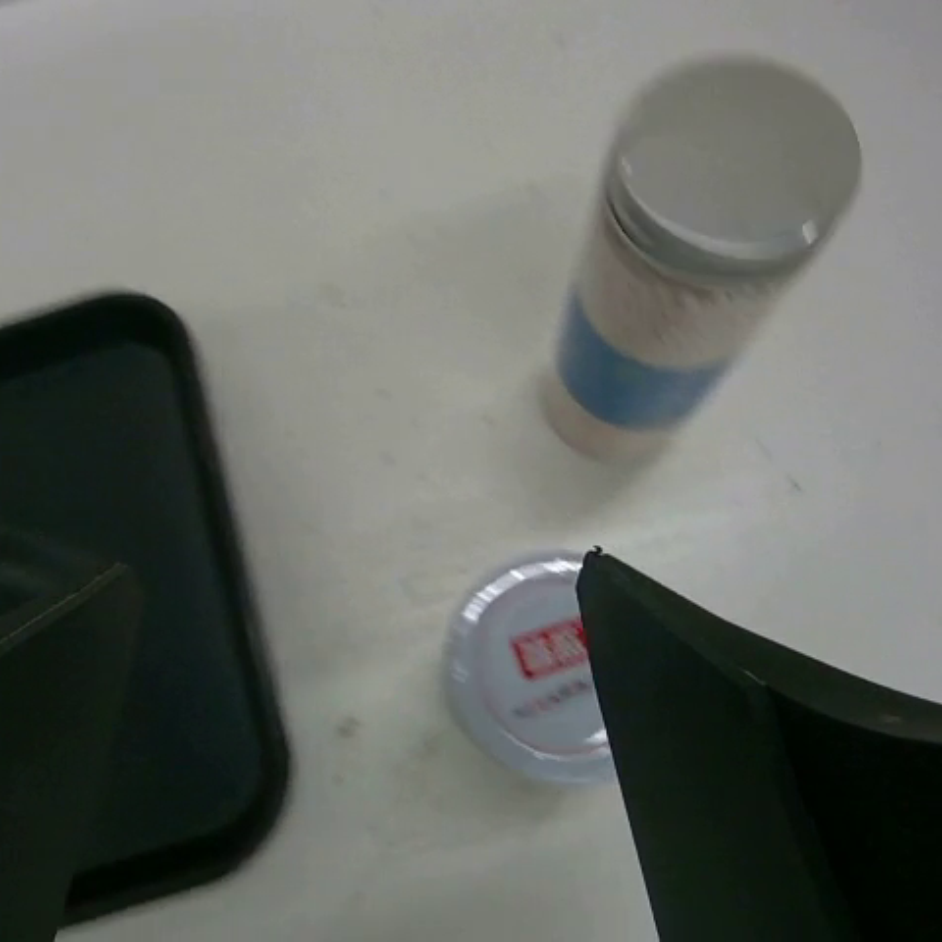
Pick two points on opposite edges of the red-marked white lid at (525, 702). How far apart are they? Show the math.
Actual size ≈ 5.6 cm
Endpoints: (504, 567), (537, 777)
Size in pixels = sqrt((537 - 504)^2 + (777 - 567)^2) = 213 px
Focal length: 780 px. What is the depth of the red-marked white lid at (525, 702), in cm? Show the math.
Distance from the camera = focal length * actual size / size in pixels = 780 * 5.6 / 213 = 20.5 cm
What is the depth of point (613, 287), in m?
0.21
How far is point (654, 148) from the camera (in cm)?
18.6
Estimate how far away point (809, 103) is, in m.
0.18
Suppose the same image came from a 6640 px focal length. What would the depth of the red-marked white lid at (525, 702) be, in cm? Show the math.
Distance from the camera = focal length * actual size / size in pixels = 6640 * 5.6 / 213 = 174.6 cm
